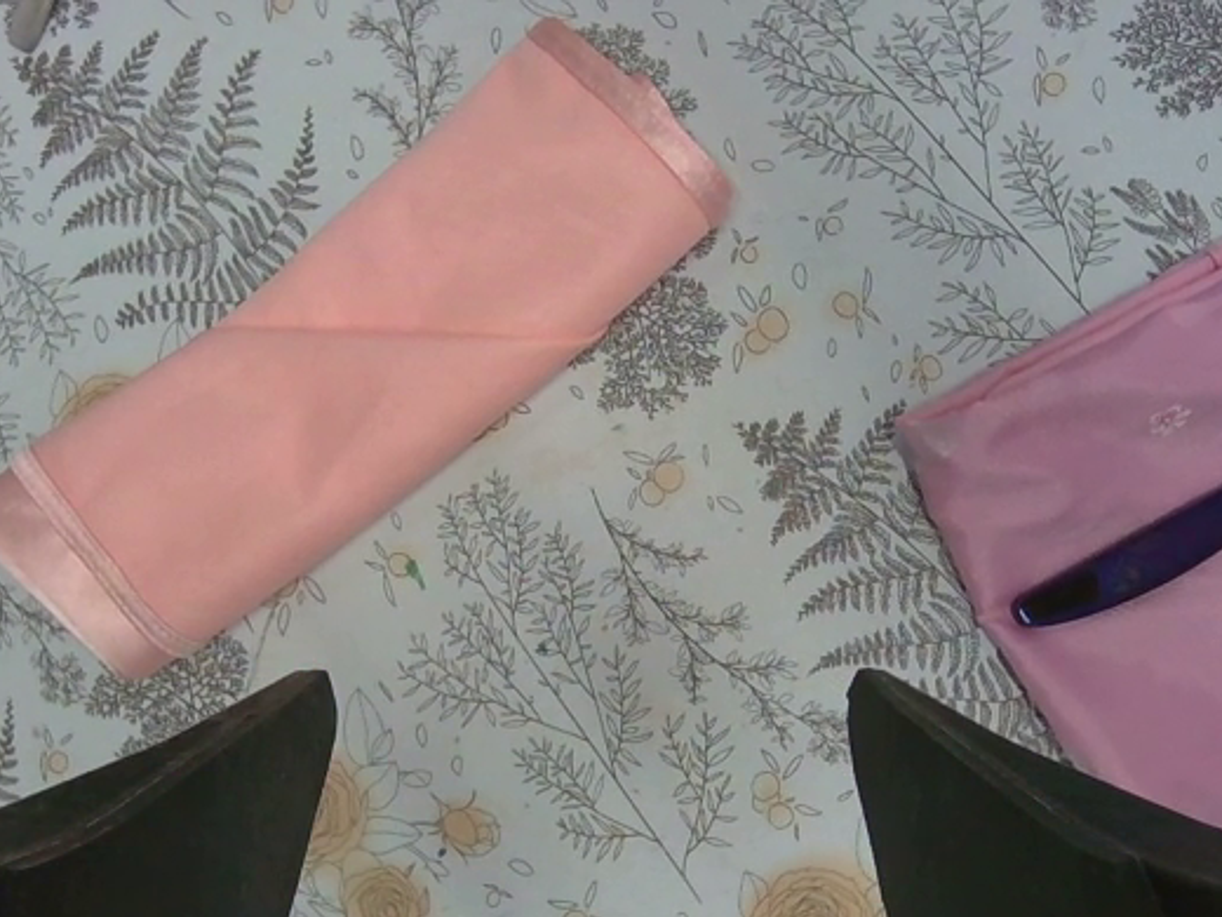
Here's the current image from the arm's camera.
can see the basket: no
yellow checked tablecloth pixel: yellow checked tablecloth not visible
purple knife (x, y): column 1185, row 539
